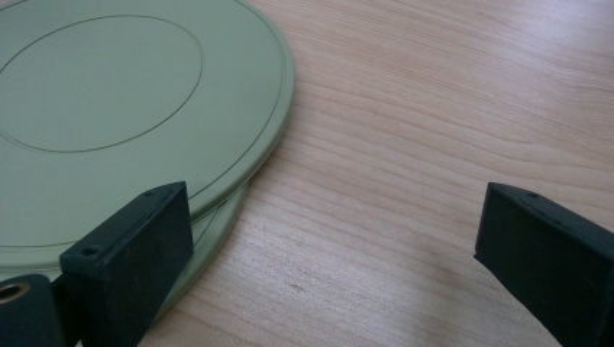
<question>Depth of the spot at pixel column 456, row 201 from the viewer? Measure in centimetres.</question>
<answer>12.0 centimetres</answer>
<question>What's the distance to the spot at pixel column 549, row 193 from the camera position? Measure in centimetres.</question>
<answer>12.3 centimetres</answer>
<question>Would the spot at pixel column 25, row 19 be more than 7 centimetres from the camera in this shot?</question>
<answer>yes</answer>
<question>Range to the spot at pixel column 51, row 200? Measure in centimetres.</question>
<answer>9.4 centimetres</answer>
